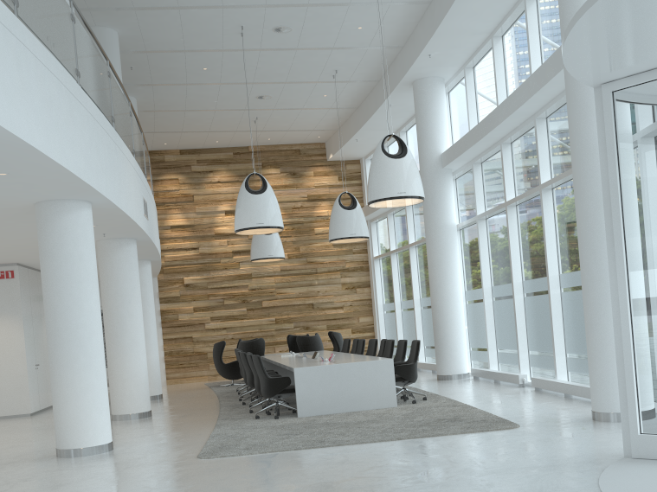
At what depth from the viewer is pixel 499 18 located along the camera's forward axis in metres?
13.1

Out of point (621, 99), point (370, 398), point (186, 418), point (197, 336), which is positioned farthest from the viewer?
point (197, 336)

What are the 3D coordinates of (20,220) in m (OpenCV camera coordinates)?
(-4.17, -0.34, 10.67)

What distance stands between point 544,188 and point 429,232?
4215 mm

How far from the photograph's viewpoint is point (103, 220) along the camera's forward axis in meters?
11.2

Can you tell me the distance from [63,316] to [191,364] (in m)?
12.9

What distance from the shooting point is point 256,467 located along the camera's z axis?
289 inches

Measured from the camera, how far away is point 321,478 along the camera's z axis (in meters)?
6.50

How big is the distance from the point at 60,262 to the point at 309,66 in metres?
8.55

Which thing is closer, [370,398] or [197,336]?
[370,398]

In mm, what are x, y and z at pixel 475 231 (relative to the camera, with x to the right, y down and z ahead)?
(2981, -294, 15574)

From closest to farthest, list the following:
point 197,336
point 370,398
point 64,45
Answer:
point 64,45
point 370,398
point 197,336

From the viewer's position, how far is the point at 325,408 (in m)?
11.1

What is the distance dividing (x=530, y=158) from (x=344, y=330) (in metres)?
11.0

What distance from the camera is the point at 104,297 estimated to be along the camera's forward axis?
13.2 m

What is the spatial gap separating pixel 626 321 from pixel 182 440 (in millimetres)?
5910

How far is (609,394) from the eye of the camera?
817cm

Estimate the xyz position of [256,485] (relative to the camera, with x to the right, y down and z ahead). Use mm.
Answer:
(-622, 2058, 6456)

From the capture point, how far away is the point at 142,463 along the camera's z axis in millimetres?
8167

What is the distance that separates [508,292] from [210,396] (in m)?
6.78

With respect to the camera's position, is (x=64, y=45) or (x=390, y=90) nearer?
(x=64, y=45)

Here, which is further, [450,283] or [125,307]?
[450,283]

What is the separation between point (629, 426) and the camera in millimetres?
6167
